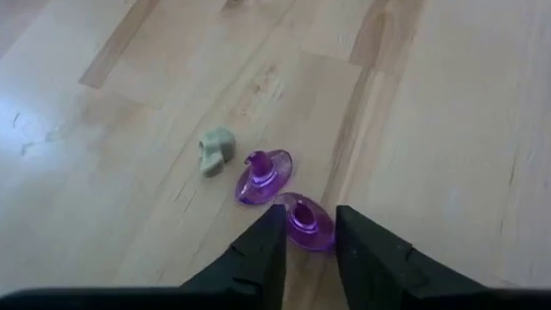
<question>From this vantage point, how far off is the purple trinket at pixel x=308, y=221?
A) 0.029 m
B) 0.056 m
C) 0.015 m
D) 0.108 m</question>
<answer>D)</answer>
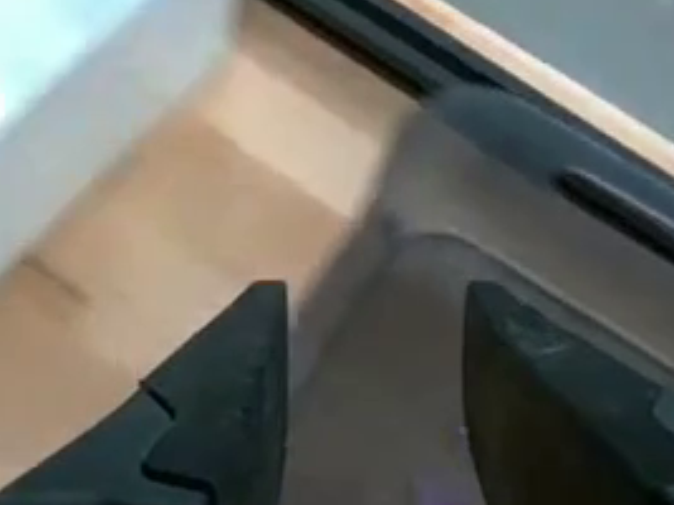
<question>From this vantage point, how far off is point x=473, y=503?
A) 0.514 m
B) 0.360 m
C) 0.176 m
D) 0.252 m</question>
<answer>D)</answer>
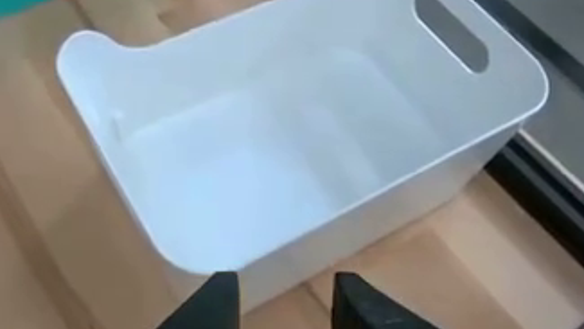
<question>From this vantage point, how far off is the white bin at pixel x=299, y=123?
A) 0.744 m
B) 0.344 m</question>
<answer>B)</answer>
